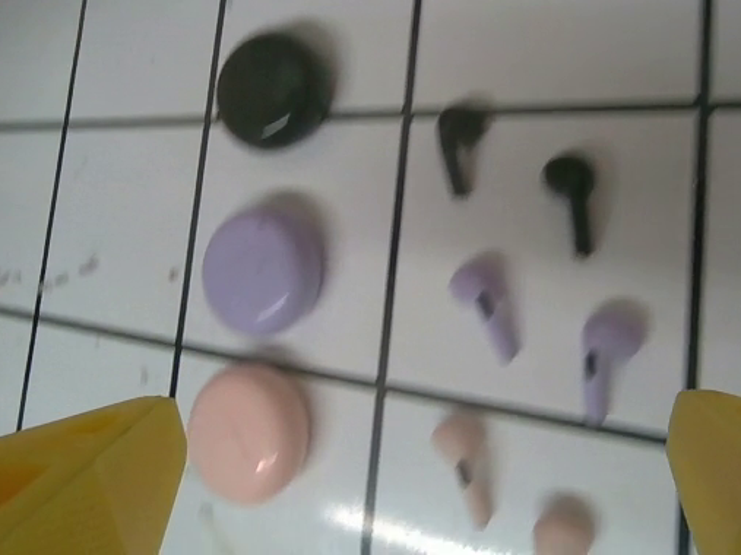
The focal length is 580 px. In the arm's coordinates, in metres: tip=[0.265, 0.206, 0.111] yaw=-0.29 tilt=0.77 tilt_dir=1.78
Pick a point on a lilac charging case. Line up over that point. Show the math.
Lilac charging case: at (263, 256)
Spot straight below the gripper: (557, 372)
Offset right in the image: about -0.099 m
Offset up in the image: about 0.041 m
Image right, in the arm's axes = (cos(yaw), sin(yaw)) = (cos(-0.29), sin(-0.29)) = (0.958, -0.286)
Image up, in the arm's axes = (-sin(yaw), cos(yaw)) = (0.286, 0.958)
Move = offset right * image right + offset up * image up = -0.099 * (0.958, -0.286) + 0.041 * (0.286, 0.958) = (-0.083, 0.068) m
Goal = tip + move = (0.265, 0.206) + (-0.083, 0.068) = (0.182, 0.274) m
Distance to move = sqrt((-0.083)^2 + 0.068^2) = 0.107 m
Lined up before the move (within 0.02 m)? 0.107 >= 0.02, so no
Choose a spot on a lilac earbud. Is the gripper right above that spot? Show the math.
Lilac earbud: at (475, 285)
Spot straight below the gripper: (557, 372)
Offset right in the image: about -0.023 m
Offset up in the image: about 0.028 m
Image right, in the arm's axes = (cos(yaw), sin(yaw)) = (cos(-0.29), sin(-0.29)) = (0.958, -0.286)
Image up, in the arm's axes = (-sin(yaw), cos(yaw)) = (0.286, 0.958)
Move = offset right * image right + offset up * image up = -0.023 * (0.958, -0.286) + 0.028 * (0.286, 0.958) = (-0.014, 0.033) m
Goal = tip + move = (0.265, 0.206) + (-0.014, 0.033) = (0.251, 0.239) m
Distance to move = sqrt((-0.014)^2 + 0.033^2) = 0.036 m
Lined up (within 0.02 m)? 0.036 >= 0.02, so no
